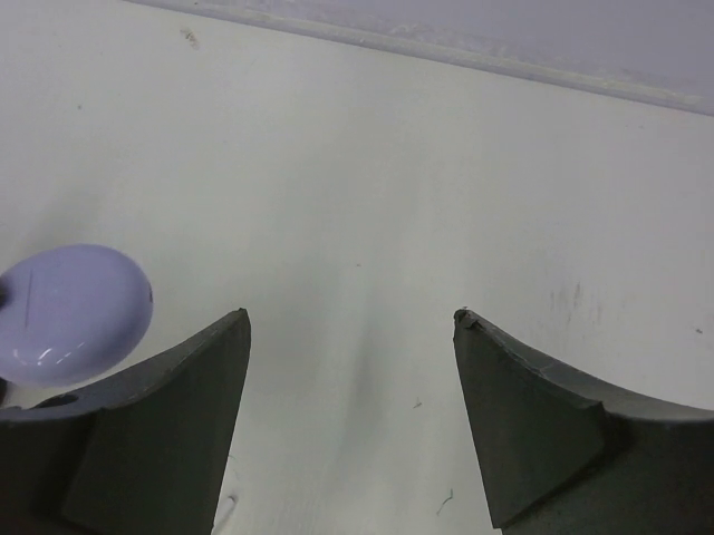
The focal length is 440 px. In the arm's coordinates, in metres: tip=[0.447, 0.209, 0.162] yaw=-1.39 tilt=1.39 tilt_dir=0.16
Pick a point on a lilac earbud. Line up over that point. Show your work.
Lilac earbud: pixel (78, 301)
Spot straight below the gripper: (334, 405)
Gap right in the picture ≈ -0.086 m
Gap up in the picture ≈ -0.002 m
Picture right, in the arm's axes = (cos(yaw), sin(yaw)) = (cos(-1.39), sin(-1.39)) = (0.180, -0.984)
Picture up, in the arm's axes = (-sin(yaw), cos(yaw)) = (0.984, 0.180)
Move = gap right × picture right + gap up × picture up = -0.086 × (0.180, -0.984) + (-0.002) × (0.984, 0.180) = (-0.017, 0.084) m
Goal = tip + move = (0.447, 0.209) + (-0.017, 0.084) = (0.430, 0.293) m
Length of the move = √((-0.017)² + 0.084²) = 0.086 m
Lined up before the move (within 0.02 m)? 0.086 ≥ 0.02, so no
